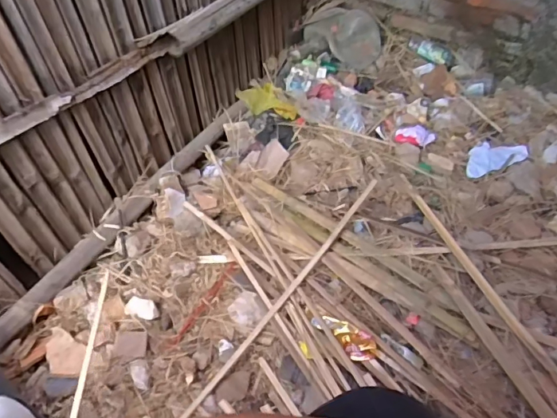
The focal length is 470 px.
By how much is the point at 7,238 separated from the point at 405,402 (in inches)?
29.81

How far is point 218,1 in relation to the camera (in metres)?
1.158

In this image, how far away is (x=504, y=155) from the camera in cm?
121.3

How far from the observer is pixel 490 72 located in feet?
4.802

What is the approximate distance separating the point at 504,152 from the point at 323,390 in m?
0.805

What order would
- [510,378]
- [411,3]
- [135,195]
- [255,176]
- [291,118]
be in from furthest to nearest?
1. [411,3]
2. [291,118]
3. [255,176]
4. [135,195]
5. [510,378]

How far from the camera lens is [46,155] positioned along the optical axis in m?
0.909

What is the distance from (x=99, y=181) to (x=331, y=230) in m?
0.518

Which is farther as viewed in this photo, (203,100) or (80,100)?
(203,100)

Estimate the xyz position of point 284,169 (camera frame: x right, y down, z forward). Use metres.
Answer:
(0.018, -0.105, 1.248)

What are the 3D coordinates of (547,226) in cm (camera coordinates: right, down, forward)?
(62.3, 4.0, 104.9)

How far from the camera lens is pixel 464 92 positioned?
4.659 ft

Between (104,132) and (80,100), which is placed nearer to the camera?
(80,100)

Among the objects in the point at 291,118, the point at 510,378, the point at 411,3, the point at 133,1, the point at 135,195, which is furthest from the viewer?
the point at 411,3

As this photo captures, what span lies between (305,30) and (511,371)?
3.951 ft

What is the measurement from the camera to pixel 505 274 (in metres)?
0.977

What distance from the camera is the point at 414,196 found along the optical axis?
3.631 feet

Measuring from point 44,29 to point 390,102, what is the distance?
92.6cm

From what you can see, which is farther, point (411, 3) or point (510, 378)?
point (411, 3)

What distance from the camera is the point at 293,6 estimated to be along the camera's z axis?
1.562 meters

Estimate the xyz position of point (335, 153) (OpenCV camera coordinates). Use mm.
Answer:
(151, -147, 1237)

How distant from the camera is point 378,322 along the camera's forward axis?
934mm

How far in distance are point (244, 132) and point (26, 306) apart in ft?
2.207
